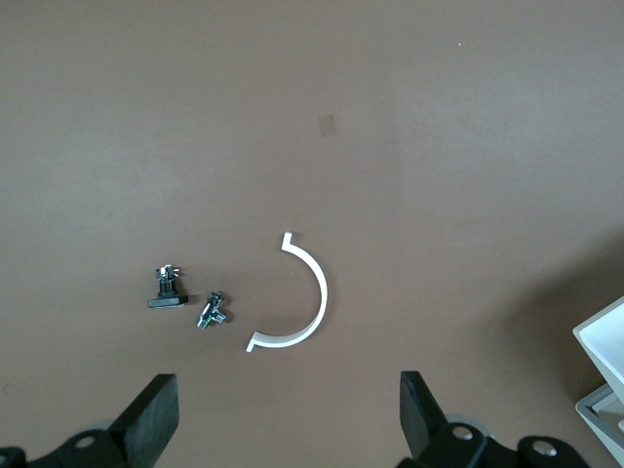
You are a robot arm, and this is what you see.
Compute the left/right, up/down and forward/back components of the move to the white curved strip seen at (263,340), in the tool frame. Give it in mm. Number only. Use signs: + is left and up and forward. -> [+68, -129, +399]
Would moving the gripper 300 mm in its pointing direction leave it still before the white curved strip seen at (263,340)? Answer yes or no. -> yes
